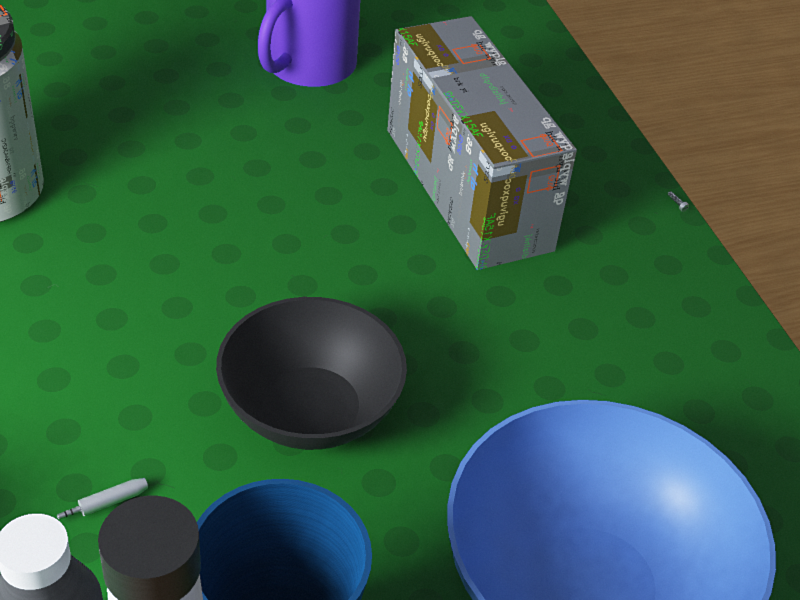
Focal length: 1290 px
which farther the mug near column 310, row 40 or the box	mug
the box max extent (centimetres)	19.9
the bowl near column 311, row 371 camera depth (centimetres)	83.8
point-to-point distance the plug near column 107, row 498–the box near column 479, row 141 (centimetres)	33.9
